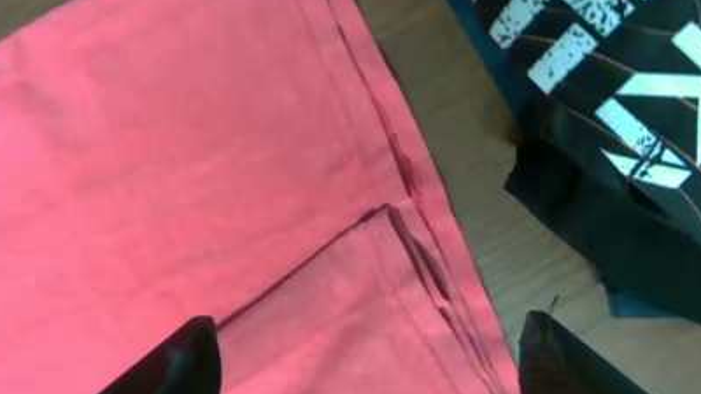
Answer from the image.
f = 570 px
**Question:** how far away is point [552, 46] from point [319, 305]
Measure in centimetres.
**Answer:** approximately 16.6 centimetres

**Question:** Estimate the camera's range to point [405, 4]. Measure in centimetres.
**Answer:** approximately 25.7 centimetres

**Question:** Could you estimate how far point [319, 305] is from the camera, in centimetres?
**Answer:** approximately 27.8 centimetres

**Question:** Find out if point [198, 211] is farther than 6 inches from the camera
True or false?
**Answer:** true

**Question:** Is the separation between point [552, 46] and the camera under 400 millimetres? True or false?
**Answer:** true

